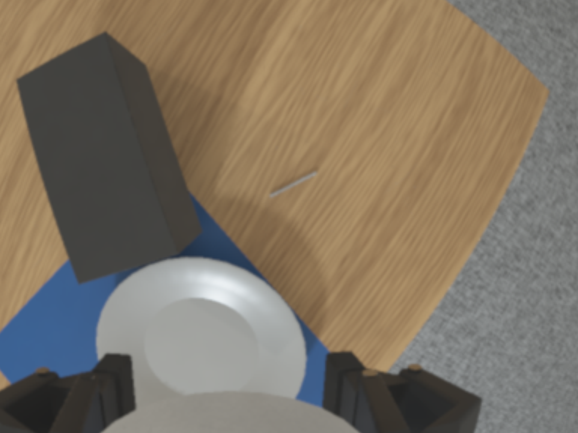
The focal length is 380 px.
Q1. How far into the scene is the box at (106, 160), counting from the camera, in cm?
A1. roughly 22.4 centimeters

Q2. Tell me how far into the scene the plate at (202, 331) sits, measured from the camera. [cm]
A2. roughly 33.5 centimeters

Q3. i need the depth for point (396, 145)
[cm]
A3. roughly 32.9 centimeters

